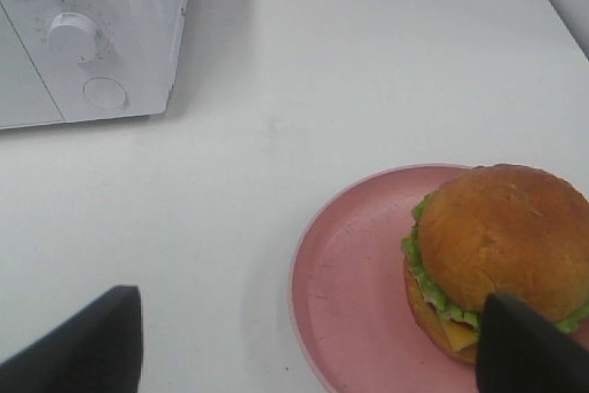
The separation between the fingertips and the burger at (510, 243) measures 20.9 cm.
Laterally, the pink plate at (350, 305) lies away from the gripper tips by 2.8 cm right.
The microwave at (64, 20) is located 40.3 cm from the end effector's fingertips.
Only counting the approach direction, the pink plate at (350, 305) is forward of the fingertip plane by 23.2 cm.
